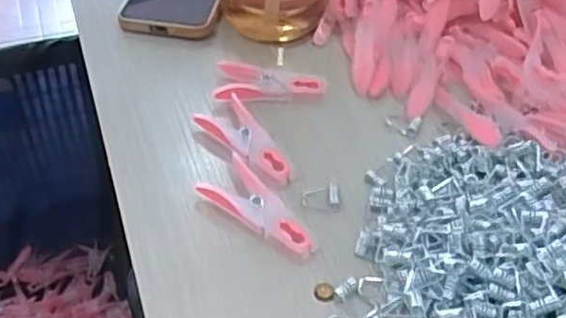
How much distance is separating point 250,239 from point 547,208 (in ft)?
0.540

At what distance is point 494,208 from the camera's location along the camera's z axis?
1.183 ft

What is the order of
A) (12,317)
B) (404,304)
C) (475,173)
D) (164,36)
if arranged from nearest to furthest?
(404,304) < (475,173) < (164,36) < (12,317)

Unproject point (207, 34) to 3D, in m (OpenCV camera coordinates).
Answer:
(-0.059, -0.098, 0.504)

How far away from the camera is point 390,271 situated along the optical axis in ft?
1.153

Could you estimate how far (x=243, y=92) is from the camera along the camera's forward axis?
1.476 feet

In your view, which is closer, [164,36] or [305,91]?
[305,91]

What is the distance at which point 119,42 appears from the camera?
1.696ft

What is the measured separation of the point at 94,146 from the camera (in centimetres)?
119.5

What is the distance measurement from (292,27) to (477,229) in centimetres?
23.1

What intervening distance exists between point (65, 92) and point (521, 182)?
35.35 inches

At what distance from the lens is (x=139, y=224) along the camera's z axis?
39.7 cm

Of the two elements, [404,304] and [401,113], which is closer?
[404,304]

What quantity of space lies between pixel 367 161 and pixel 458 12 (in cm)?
15.4

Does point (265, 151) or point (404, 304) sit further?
point (265, 151)

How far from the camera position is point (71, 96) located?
1112 millimetres

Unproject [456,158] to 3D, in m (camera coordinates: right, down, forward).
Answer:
(0.107, -0.001, 0.405)

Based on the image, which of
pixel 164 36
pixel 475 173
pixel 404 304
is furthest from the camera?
pixel 164 36

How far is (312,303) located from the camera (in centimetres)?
34.8

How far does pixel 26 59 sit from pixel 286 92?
739 millimetres

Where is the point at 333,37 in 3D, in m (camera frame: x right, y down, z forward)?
(0.040, -0.096, 0.510)

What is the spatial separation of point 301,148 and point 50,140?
0.871 metres

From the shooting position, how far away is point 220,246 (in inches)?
14.78
